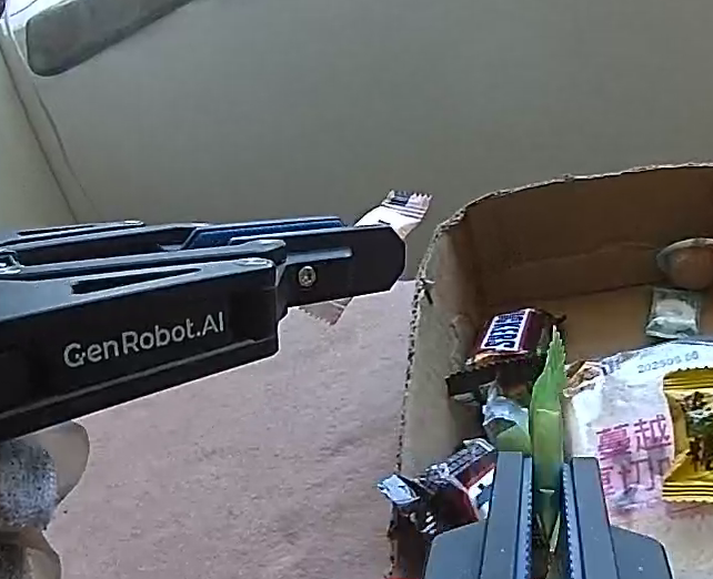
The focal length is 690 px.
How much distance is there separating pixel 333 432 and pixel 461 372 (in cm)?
7.9

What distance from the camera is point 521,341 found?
0.26m

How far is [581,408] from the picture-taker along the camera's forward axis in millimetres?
223

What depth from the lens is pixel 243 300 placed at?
0.12 m

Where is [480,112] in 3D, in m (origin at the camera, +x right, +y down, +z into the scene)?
(0.127, -0.190, 0.709)

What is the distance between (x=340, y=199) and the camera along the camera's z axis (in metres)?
0.81

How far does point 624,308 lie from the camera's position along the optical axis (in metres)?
0.30

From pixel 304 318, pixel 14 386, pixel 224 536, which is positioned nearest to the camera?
pixel 14 386

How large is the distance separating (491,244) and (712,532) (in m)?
0.17

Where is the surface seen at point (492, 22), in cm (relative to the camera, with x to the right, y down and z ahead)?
(12.7, -27.2, 65.0)

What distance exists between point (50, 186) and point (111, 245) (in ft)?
2.64

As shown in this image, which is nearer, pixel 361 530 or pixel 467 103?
pixel 361 530

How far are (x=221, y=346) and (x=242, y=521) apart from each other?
0.19 m

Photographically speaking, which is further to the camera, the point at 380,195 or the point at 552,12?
the point at 380,195

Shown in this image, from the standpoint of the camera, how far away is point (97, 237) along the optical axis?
0.18m

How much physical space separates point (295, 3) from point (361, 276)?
0.58 meters

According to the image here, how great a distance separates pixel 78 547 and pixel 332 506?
14.0 centimetres

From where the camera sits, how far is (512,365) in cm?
24.3

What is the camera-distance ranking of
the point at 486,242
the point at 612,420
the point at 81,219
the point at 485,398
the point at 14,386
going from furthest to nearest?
the point at 81,219 → the point at 486,242 → the point at 485,398 → the point at 612,420 → the point at 14,386

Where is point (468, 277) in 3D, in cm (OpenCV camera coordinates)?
(5.1, -0.5, 31.1)

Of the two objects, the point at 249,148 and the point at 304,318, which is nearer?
the point at 304,318

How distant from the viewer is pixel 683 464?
0.18m

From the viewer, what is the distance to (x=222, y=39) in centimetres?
71.7
